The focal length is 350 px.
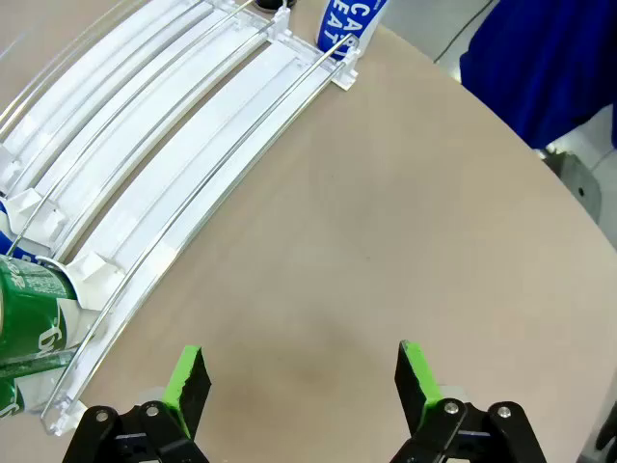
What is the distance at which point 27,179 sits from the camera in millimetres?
224

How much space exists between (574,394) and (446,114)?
0.334 meters

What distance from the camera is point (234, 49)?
0.924 ft

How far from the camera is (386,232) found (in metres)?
0.275

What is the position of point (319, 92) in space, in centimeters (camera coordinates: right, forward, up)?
(0.9, 28.8, 12.9)

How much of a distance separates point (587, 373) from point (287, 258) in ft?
1.193

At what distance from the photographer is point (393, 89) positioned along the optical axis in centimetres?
30.6

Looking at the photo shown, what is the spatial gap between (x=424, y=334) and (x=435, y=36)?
1776mm

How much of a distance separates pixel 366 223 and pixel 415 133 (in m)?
0.102

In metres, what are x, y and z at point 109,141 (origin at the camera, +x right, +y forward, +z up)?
(-0.162, 0.245, 0.080)

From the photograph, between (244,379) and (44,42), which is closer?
(244,379)

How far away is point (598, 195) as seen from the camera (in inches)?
38.22

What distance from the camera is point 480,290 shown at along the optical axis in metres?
0.280

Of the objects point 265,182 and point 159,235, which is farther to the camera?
point 265,182

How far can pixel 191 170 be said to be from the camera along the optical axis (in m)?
0.253

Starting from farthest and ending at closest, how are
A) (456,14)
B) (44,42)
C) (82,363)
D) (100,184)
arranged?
(456,14), (44,42), (100,184), (82,363)

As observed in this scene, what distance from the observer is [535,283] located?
294mm

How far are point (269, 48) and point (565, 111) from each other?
21.83 inches

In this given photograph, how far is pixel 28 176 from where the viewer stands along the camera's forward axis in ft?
0.738

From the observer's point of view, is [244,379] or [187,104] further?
[187,104]

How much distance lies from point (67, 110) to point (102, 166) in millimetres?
75

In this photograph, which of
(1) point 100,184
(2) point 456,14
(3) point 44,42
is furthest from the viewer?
(2) point 456,14

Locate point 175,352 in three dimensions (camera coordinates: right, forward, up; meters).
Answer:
(-0.096, 0.230, -0.080)
